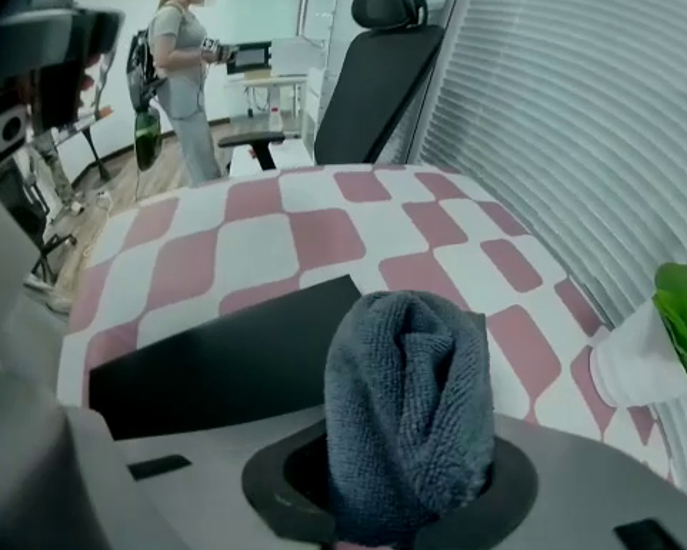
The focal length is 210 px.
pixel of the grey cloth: (406, 380)
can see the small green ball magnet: no
